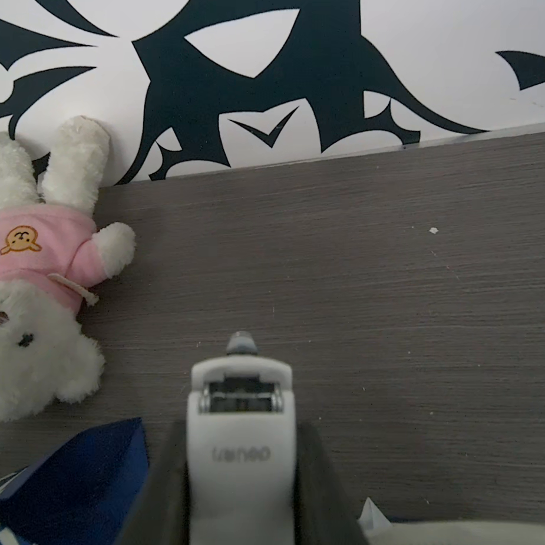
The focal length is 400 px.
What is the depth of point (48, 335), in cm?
37.1
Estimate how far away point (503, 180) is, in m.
0.41
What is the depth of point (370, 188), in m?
0.45
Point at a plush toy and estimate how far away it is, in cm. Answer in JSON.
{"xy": [16, 356], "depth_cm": 35.0}
